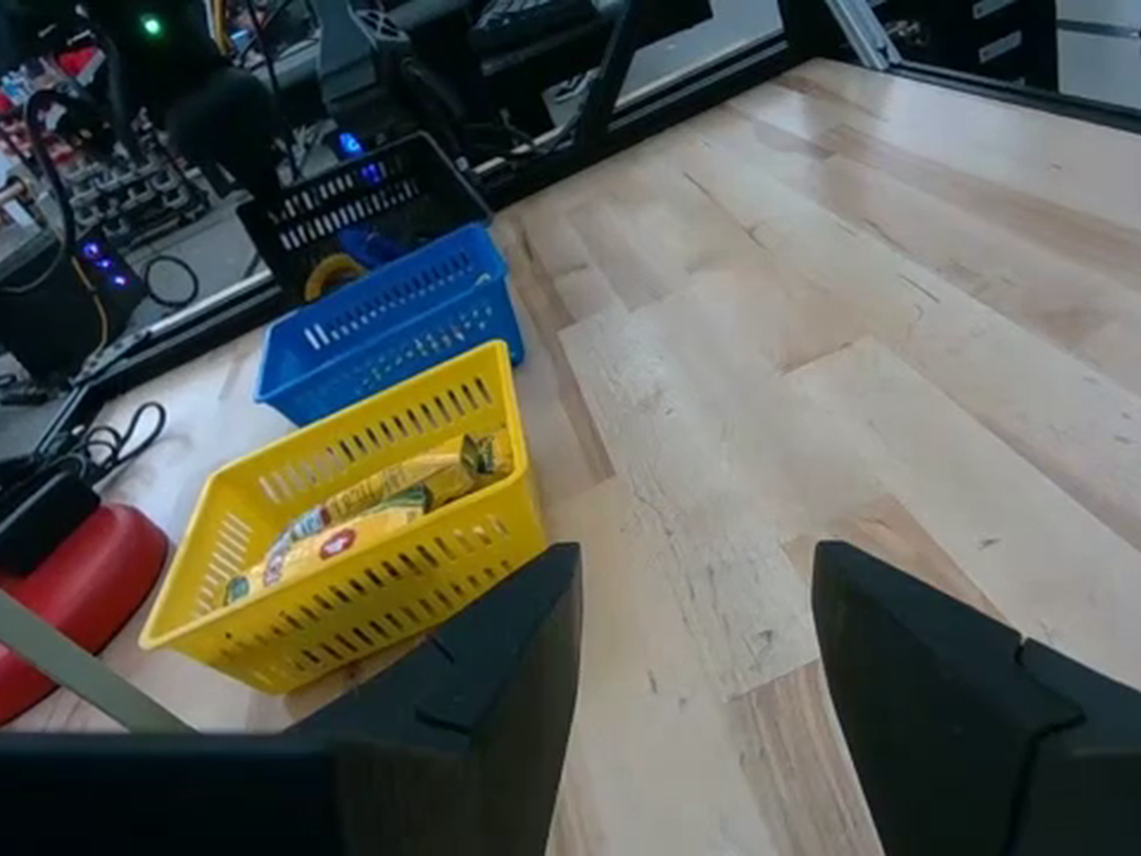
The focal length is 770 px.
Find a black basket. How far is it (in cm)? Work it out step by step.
Pixel: (395, 191)
Edge pixels: (260, 251), (460, 174)
Span in pixels = √((460 − 260)² + (251 − 174)²) = 214 px
Physical span ≈ 16.1 cm
Depth = focal length × physical span ÷ span in pixels = 770 × 16.1 ÷ 214 = 57.9 cm
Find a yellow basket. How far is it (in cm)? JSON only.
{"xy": [336, 614], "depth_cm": 28.6}
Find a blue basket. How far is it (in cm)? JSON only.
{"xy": [426, 317], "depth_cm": 41.4}
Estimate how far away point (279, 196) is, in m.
0.559
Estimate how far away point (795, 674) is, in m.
0.233
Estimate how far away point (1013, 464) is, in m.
0.264
